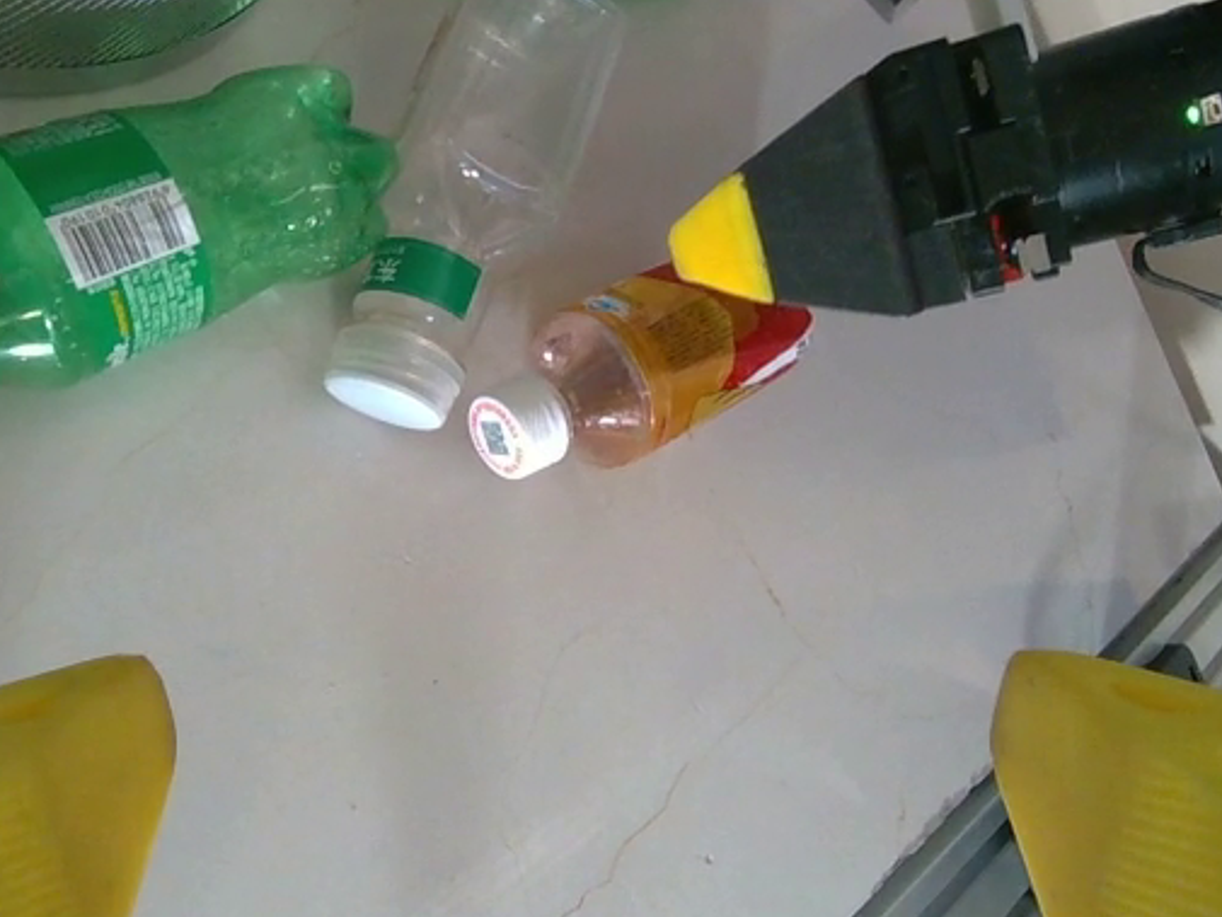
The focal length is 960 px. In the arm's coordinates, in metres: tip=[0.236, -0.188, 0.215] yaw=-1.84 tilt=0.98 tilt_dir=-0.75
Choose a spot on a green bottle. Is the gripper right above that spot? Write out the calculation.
Green bottle: at (61, 248)
Where the gripper would land: (147, 721)
Gap right in the image ≈ -0.046 m
Gap up in the image ≈ 0.098 m
Image right, in the arm's axes = (cos(yaw), sin(yaw)) = (cos(-1.84), sin(-1.84)) = (-0.266, -0.964)
Image up, in the arm's axes = (-sin(yaw), cos(yaw)) = (0.964, -0.266)
Move = gap right × image right + gap up × image up = -0.046 × (-0.266, -0.964) + 0.098 × (0.964, -0.266) = (0.107, 0.018) m
Goal = tip + move = (0.236, -0.188) + (0.107, 0.018) = (0.343, -0.170) m
Distance to move = √(0.107² + 0.018²) = 0.109 m
Lined up (within 0.02 m)? 0.109 ≥ 0.02, so no
